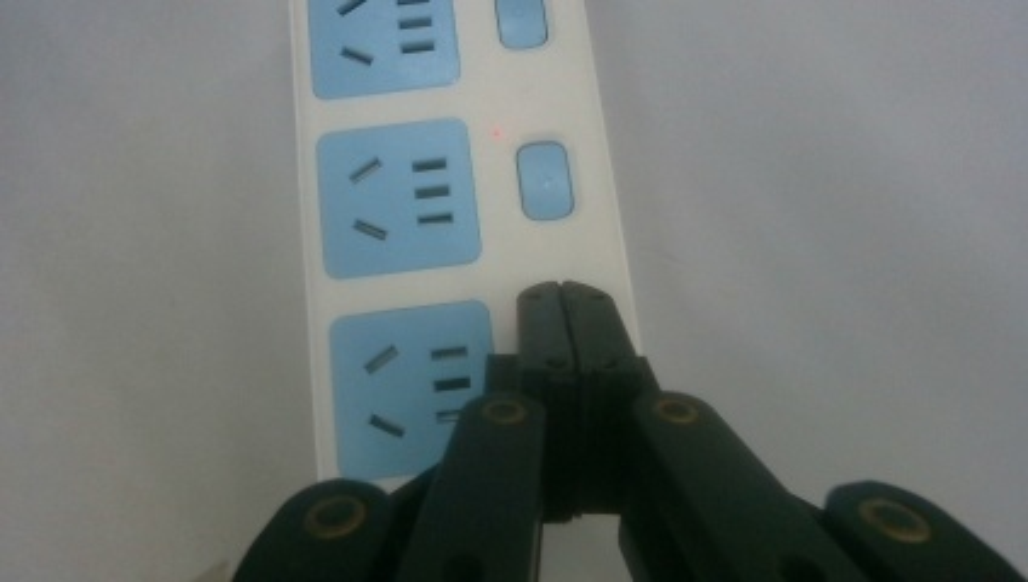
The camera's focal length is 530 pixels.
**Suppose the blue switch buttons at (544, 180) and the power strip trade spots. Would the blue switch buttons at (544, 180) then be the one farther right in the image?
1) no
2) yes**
1

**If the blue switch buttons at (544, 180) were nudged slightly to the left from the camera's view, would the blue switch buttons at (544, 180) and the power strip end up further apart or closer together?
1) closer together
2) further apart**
1

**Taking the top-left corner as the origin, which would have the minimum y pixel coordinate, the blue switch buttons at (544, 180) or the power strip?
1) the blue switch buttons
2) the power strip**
1

